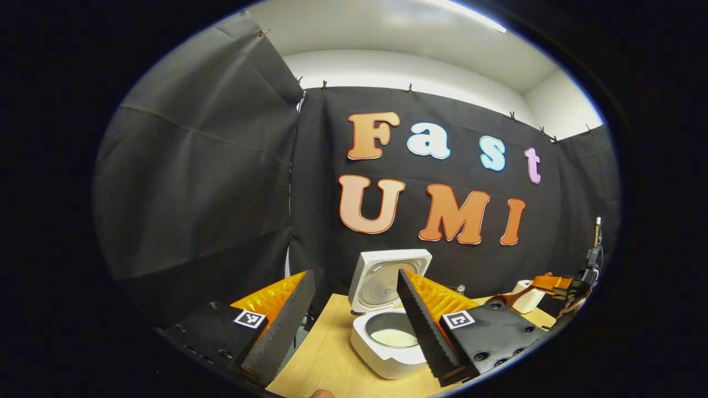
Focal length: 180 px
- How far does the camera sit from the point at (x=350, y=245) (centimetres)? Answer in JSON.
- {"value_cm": 91.9}
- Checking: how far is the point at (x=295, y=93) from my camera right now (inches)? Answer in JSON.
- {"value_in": 35.2}
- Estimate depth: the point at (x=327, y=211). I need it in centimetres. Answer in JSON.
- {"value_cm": 99.3}
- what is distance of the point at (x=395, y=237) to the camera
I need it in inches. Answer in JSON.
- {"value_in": 33.7}
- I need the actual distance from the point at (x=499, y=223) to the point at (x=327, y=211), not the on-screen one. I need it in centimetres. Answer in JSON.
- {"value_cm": 98.1}
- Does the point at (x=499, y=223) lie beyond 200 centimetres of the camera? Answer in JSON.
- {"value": false}
